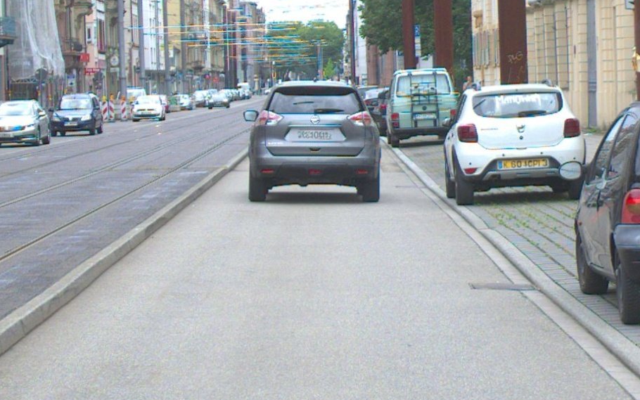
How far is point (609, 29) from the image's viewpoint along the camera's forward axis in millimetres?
65731

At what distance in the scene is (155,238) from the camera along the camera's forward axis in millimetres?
23380

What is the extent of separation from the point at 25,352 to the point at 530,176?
17868 millimetres

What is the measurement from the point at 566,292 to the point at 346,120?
14.5 m

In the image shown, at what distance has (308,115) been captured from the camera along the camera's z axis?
32326 mm

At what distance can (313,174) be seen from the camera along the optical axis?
32.4 metres

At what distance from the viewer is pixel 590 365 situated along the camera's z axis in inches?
523

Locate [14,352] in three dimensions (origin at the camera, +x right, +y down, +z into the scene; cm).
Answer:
(-170, 84, 1344)

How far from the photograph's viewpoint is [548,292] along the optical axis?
18280mm

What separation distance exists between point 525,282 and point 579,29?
2159 inches

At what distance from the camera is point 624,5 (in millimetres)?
60088

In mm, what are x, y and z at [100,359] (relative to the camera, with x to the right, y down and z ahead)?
(-1239, 892, 13614)

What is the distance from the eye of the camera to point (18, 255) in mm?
21176

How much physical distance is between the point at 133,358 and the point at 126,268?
647cm

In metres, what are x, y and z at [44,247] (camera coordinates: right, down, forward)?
(-2.54, 0.44, 22.28)

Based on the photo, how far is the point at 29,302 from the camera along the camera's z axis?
16.2 m
